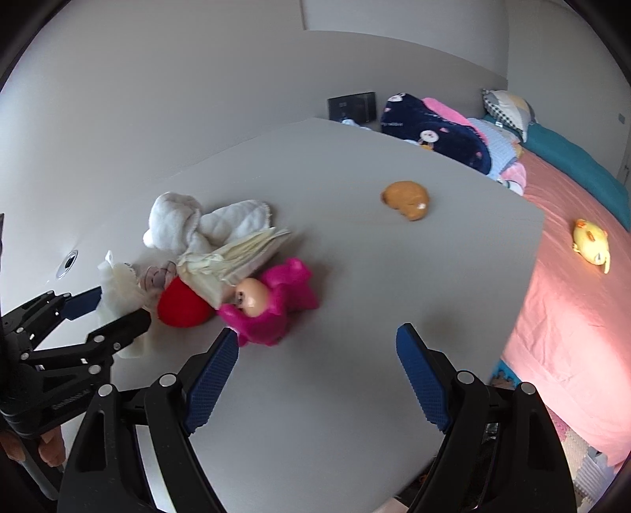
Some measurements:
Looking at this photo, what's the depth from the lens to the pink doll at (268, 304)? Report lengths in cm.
13.3 cm from the camera.
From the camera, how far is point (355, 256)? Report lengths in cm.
The camera is 19.5 cm from point (355, 256).
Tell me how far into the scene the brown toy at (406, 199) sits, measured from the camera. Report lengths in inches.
8.1 in from the camera.
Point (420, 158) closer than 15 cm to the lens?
No
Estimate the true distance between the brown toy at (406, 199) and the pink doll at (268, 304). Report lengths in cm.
Somewhere around 15.4 cm.
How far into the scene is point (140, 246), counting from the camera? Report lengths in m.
Its depth is about 0.238 m.
